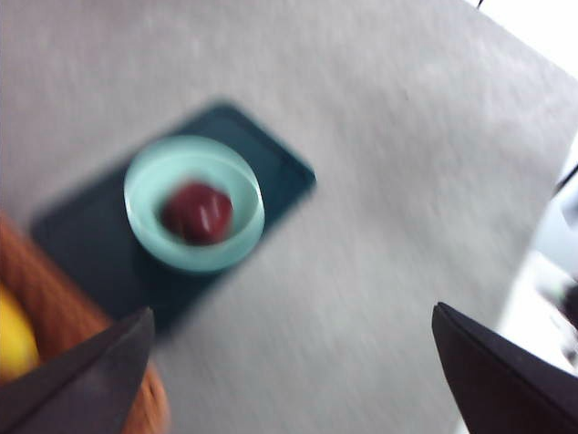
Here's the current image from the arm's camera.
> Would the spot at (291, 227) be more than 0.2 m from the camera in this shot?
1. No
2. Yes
2.
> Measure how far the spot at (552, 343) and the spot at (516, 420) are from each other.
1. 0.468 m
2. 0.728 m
1.
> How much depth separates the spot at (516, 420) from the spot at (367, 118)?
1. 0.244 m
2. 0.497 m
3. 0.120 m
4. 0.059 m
2.
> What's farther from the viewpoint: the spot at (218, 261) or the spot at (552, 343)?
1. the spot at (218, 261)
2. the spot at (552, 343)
2.
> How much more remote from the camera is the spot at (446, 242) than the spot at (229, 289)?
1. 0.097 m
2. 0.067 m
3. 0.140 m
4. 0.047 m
1.
